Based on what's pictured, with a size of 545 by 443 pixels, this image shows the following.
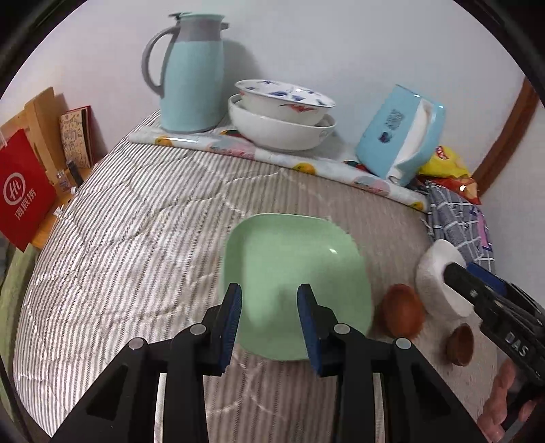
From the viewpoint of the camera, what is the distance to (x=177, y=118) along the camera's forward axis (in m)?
0.31

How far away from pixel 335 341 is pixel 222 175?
0.28 meters

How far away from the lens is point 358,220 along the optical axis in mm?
299

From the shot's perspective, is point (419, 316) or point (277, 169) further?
point (277, 169)

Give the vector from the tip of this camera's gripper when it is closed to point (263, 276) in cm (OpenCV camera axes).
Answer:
(-0.5, -0.1, 4.6)

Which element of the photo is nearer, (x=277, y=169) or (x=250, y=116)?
(x=250, y=116)

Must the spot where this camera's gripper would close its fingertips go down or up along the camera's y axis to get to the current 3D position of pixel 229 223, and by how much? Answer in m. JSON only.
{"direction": "up", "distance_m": 0.052}

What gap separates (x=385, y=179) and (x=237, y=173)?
0.928 ft

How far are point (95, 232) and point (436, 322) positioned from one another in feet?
1.65

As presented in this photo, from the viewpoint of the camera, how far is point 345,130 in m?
0.44

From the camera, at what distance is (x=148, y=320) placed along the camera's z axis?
17.0 centimetres

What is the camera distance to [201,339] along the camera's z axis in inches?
2.80

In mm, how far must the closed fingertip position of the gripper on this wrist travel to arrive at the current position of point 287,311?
45

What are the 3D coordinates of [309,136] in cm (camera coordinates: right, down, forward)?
(6.1, -15.3, 28.9)

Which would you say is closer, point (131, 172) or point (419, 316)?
point (419, 316)

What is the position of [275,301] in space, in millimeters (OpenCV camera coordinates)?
(5, 53, 167)

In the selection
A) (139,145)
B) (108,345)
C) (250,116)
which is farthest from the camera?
(139,145)

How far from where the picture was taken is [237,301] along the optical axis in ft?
0.35

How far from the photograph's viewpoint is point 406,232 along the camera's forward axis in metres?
0.31

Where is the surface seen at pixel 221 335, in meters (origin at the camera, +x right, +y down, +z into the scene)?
(-0.019, 0.039, 0.075)

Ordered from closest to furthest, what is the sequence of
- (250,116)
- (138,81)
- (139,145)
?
1. (250,116)
2. (139,145)
3. (138,81)

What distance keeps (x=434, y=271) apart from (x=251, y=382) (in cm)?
24.2

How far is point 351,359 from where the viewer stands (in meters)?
0.06

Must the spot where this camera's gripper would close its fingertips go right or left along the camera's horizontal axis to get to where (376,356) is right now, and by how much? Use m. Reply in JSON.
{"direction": "right", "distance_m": 0.041}

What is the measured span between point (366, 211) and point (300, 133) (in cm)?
16.2

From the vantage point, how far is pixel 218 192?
27.9 cm

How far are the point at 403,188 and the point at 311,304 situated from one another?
0.36m
